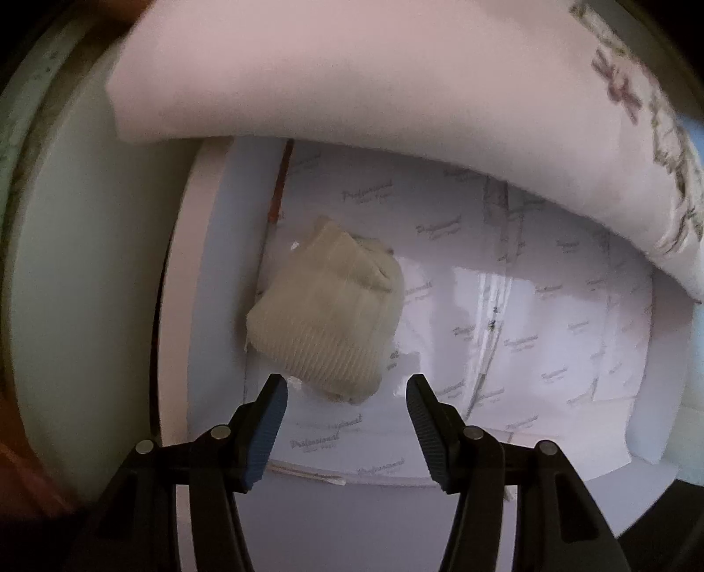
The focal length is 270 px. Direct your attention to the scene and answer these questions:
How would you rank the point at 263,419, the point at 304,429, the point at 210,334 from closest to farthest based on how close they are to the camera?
the point at 263,419, the point at 210,334, the point at 304,429

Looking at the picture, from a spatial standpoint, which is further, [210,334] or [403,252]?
[403,252]

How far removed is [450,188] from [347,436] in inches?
6.64

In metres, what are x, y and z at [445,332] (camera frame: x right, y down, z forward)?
(0.057, 0.016, 0.148)

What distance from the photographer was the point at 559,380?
14.8 cm

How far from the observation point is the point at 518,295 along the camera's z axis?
150 millimetres

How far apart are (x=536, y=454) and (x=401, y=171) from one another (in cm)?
15.8

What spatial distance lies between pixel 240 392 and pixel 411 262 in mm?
120

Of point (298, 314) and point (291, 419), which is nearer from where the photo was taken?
point (298, 314)

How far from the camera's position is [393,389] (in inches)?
6.06

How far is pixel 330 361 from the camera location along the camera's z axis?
11.8 centimetres

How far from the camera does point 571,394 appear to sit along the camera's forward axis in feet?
0.487

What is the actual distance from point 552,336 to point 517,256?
0.062m

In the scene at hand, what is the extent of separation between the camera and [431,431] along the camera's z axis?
8.0 cm

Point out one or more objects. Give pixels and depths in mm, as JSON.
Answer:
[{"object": "paper-lined drawer", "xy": [549, 317], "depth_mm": 150}]

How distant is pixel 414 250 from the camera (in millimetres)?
147

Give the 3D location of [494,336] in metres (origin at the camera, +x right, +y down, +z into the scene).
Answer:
(0.090, 0.019, 0.148)

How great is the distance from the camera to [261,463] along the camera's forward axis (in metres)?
0.071
